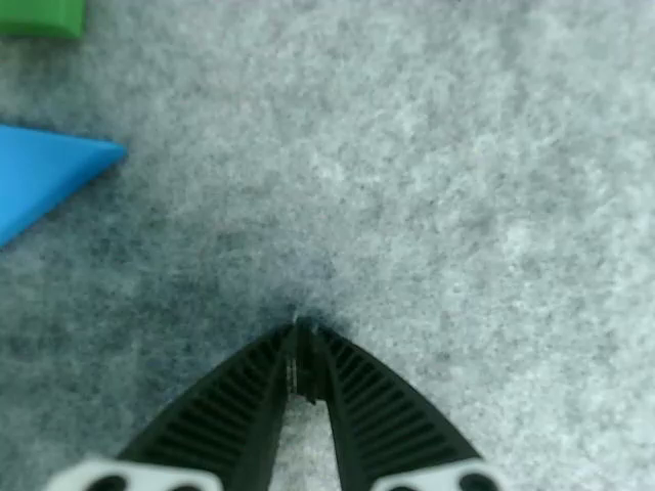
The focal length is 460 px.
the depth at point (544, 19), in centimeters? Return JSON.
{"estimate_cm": 11.0}
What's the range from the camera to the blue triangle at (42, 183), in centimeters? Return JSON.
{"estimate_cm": 10.7}
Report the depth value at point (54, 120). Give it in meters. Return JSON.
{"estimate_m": 0.113}
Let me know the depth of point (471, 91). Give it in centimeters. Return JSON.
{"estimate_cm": 11.2}
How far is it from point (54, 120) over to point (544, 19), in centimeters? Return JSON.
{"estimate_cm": 12.0}
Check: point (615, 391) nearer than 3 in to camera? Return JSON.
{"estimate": false}
